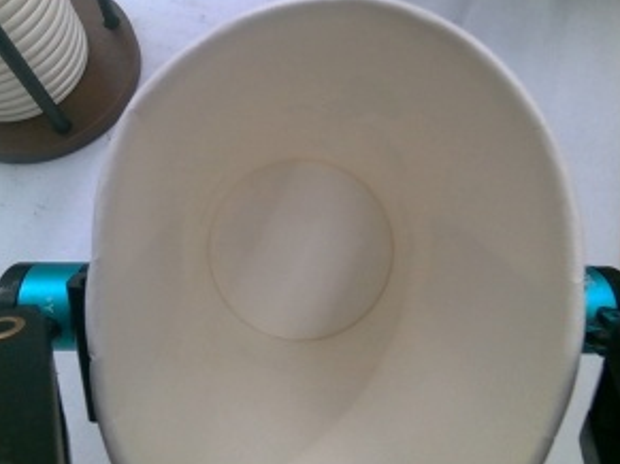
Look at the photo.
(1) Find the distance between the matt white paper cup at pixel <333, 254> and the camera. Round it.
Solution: 5 inches
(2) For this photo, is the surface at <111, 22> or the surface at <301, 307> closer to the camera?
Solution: the surface at <301, 307>
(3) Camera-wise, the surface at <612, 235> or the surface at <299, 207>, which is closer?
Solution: the surface at <299, 207>
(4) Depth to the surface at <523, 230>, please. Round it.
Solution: 3 inches
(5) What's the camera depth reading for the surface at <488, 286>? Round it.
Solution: 4 inches
